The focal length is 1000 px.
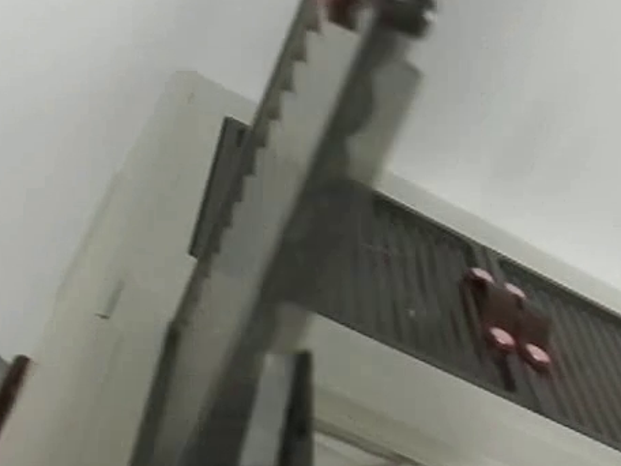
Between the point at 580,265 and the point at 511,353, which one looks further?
the point at 580,265

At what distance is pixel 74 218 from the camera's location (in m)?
0.738

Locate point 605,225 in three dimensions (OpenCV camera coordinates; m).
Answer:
(0.220, -0.006, 0.730)

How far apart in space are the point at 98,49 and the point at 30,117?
0.070m

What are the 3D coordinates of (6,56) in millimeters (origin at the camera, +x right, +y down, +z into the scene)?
(-201, -117, 693)

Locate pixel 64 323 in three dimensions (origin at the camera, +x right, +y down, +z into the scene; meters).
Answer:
(-0.094, 0.035, 0.394)

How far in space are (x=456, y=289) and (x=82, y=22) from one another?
30.3cm

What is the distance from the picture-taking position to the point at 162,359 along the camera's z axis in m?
0.382

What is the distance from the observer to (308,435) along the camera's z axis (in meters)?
0.139

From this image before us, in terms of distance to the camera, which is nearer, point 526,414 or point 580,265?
point 526,414

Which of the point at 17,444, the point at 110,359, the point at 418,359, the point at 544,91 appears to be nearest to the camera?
the point at 17,444

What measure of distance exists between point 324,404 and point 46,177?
0.373 metres

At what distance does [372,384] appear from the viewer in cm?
45.5

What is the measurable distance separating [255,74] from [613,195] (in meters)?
0.273

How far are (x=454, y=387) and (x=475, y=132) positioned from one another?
26.3 centimetres

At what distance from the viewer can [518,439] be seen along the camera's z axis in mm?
478

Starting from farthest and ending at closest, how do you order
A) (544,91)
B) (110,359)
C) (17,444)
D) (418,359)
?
(544,91)
(418,359)
(110,359)
(17,444)

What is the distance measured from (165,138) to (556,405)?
267mm

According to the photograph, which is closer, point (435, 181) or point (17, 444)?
point (17, 444)

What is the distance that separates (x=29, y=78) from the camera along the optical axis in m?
0.698

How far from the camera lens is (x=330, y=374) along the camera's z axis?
1.453ft

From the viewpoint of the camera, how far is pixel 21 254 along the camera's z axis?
75.3cm

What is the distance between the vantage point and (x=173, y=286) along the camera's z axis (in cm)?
44.0
